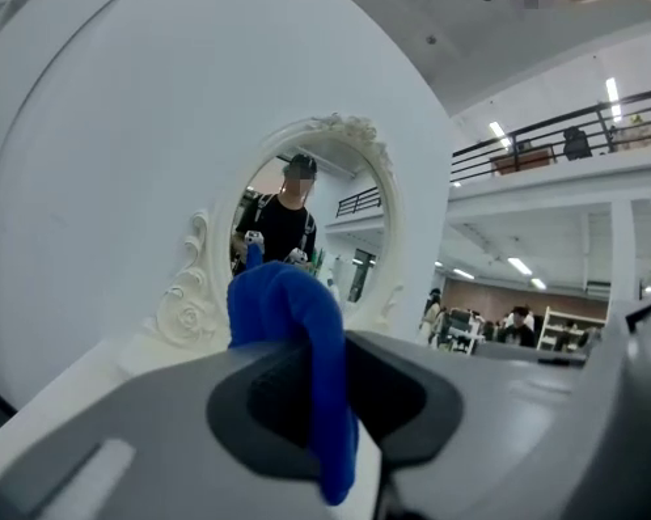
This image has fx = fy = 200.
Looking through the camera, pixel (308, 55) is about 45.8 cm away.
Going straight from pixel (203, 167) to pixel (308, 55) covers 52.5 cm.
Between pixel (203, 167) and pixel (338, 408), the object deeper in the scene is pixel (203, 167).
